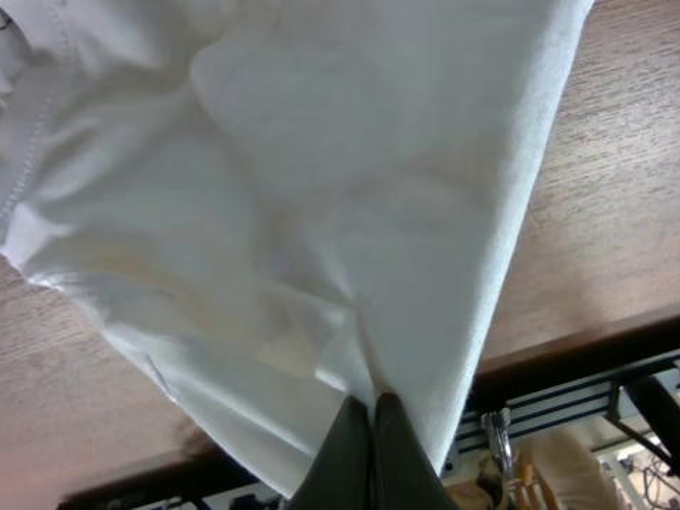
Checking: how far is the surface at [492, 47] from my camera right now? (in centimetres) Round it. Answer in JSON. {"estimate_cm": 15}
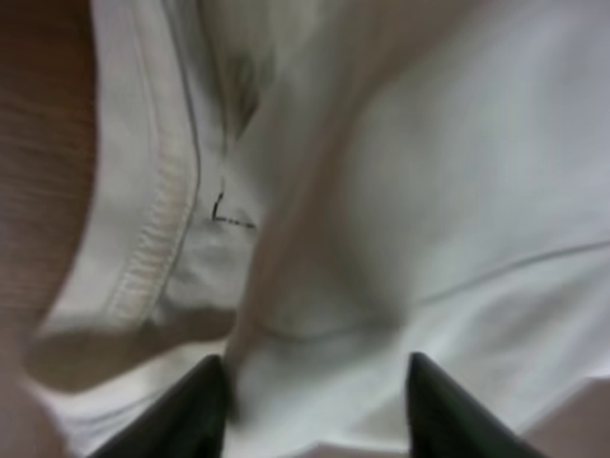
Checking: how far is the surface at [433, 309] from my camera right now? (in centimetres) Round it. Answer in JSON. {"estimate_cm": 13}
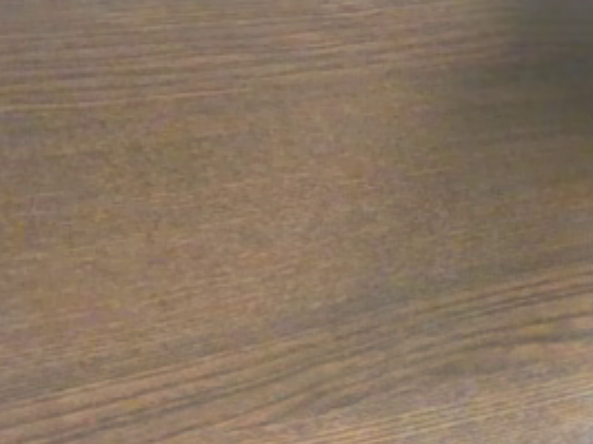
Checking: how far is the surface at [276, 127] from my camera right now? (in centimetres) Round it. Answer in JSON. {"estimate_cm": 38}
